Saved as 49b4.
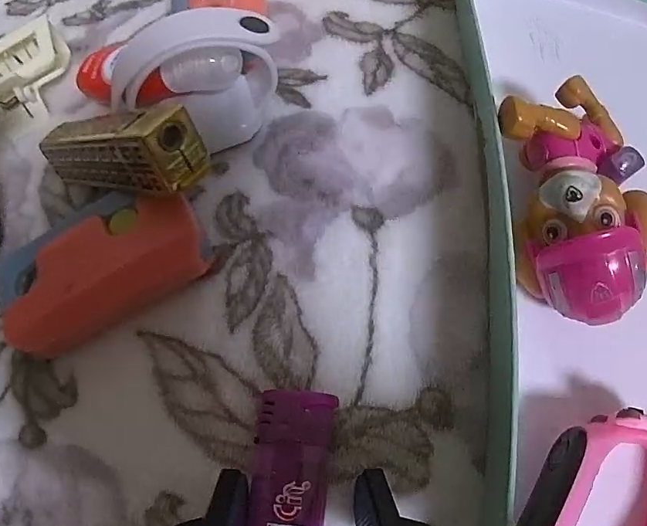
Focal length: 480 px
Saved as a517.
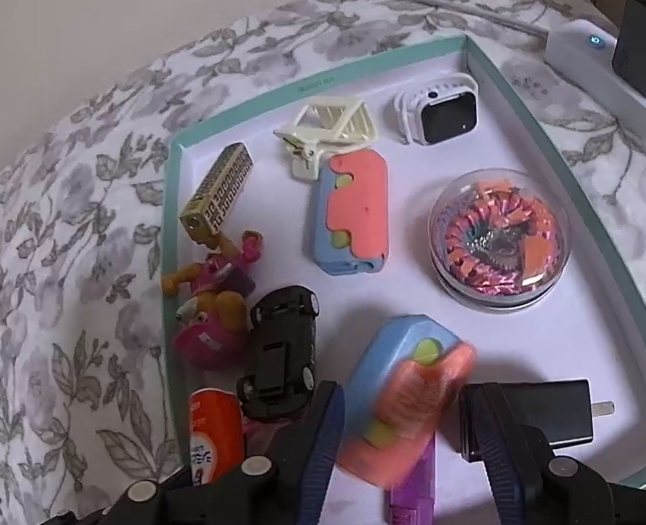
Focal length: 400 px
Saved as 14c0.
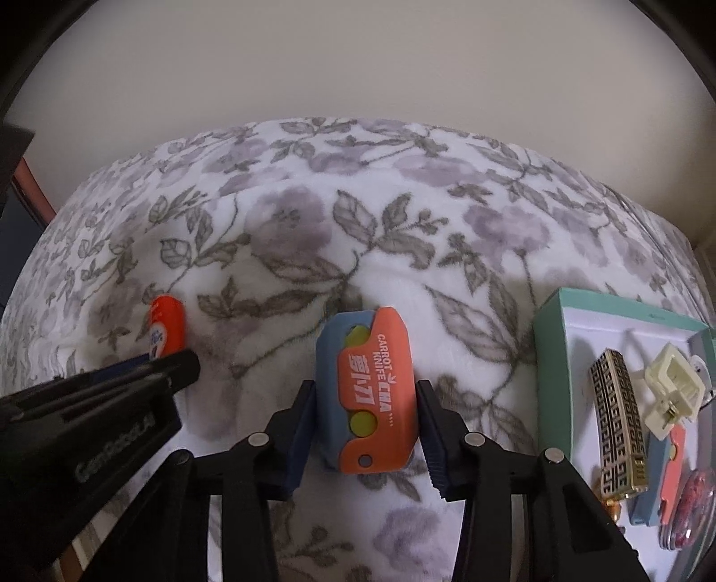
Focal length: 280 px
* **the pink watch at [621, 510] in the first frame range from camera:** 10.3cm
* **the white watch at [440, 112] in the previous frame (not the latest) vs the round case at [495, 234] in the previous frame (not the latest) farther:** the white watch
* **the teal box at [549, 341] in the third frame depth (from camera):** 11.2cm
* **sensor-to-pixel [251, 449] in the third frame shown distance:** 7.0cm
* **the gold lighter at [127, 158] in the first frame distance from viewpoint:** 11.7cm
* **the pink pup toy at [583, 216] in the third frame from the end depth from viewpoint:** 10.5cm
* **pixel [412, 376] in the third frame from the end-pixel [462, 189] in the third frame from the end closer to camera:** pixel [412, 376] in the third frame from the end
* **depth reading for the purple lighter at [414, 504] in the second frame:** 14.3cm
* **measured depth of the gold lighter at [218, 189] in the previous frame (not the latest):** 22.4cm
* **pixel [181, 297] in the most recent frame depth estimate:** 15.2cm
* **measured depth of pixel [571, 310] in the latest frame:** 12.1cm
